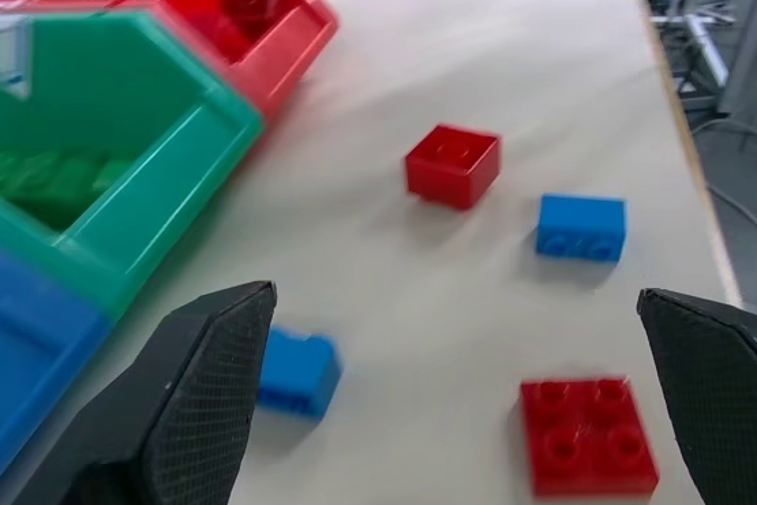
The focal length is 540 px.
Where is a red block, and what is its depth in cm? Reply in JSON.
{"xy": [588, 448], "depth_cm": 14.3}
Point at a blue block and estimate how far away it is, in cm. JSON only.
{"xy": [579, 227], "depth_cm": 20.1}
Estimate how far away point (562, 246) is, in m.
0.205
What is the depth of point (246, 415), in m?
0.084
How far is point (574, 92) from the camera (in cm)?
29.5
